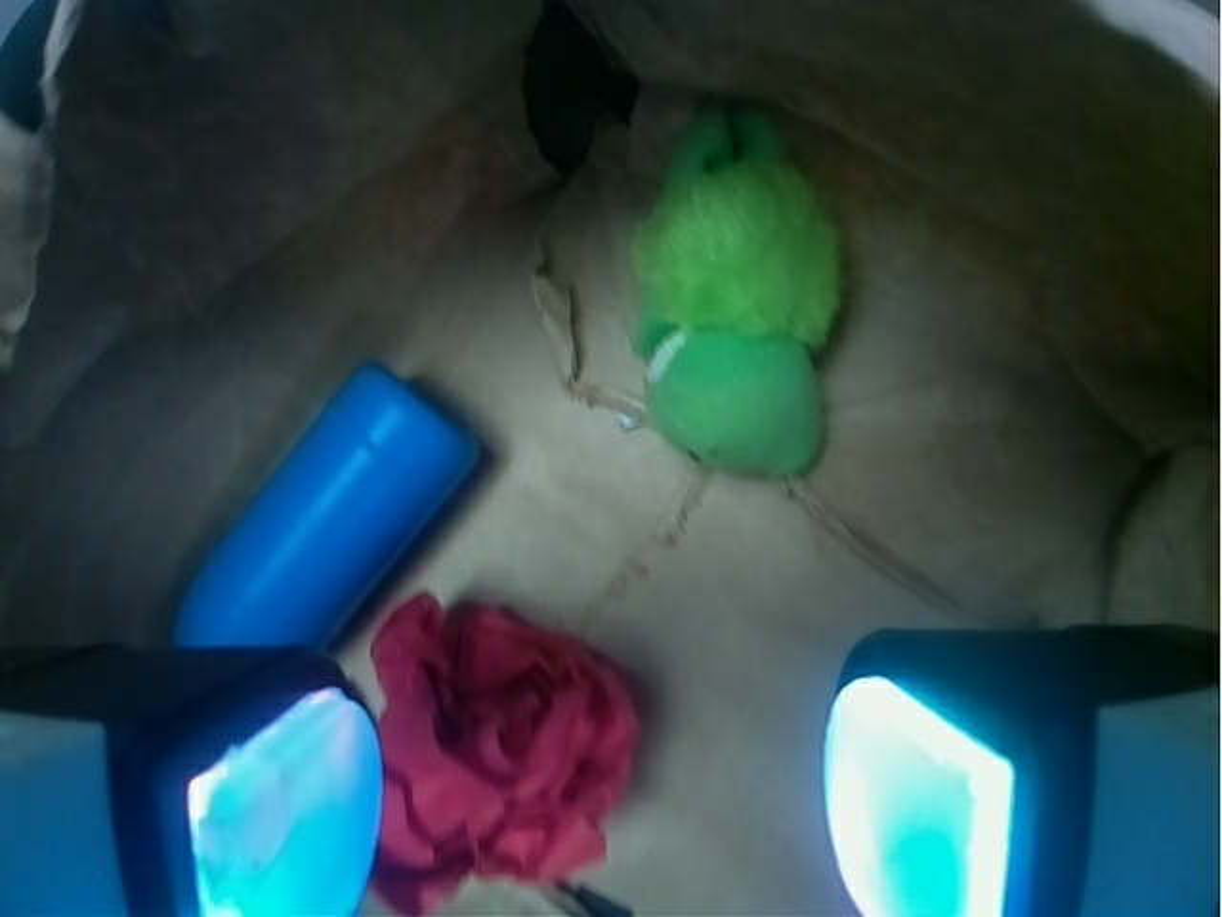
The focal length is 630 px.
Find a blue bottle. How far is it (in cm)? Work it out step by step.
Location: (379, 463)
Edges: (264, 492), (377, 582)
Apparent size = √((377 - 264)² + (582 - 492)²) = 144 px
Actual size ≈ 3.1 cm
Depth = focal length × actual size / apparent size = 630 × 3.1 / 144 = 13.6 cm
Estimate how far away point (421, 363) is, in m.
0.160
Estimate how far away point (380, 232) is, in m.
0.144
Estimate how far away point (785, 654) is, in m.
0.142
